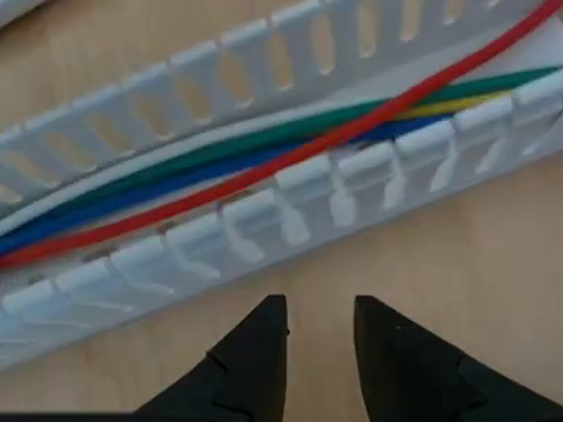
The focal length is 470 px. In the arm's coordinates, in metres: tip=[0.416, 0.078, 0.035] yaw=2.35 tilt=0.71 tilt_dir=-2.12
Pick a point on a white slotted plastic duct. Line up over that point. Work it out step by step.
White slotted plastic duct: at (295, 200)
Going straight down, the gripper lands at: (340, 333)
Error right in the image ~ -0.004 m
Error up in the image ~ 0.024 m
Image right, in the arm's axes = (cos(yaw), sin(yaw)) = (cos(2.35), sin(2.35)) = (-0.703, 0.711)
Image up, in the arm's axes = (-sin(yaw), cos(yaw)) = (-0.711, -0.703)
Move = error right * image right + error up * image up = -0.004 * (-0.703, 0.711) + 0.024 * (-0.711, -0.703) = (-0.014, -0.020) m
New position = tip + move = (0.416, 0.078) + (-0.014, -0.020) = (0.402, 0.058) m
Distance to move = sqrt((-0.014)**2 + (-0.020)**2) = 0.024 m
Already lined up (within 0.02 m)? 0.024 >= 0.02, so no
